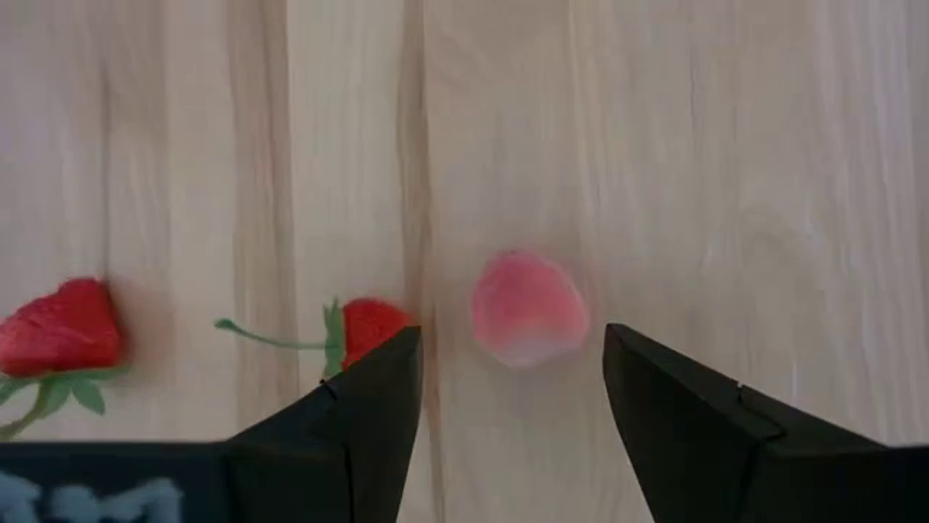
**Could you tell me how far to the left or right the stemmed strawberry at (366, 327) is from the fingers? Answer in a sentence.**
The off-center distance of the stemmed strawberry at (366, 327) from the gripper centerline is 4 centimeters left.

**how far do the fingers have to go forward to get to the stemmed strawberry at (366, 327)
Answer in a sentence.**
The stemmed strawberry at (366, 327) lies ahead of the gripper tips, along the gripper axis, by 3 centimeters.

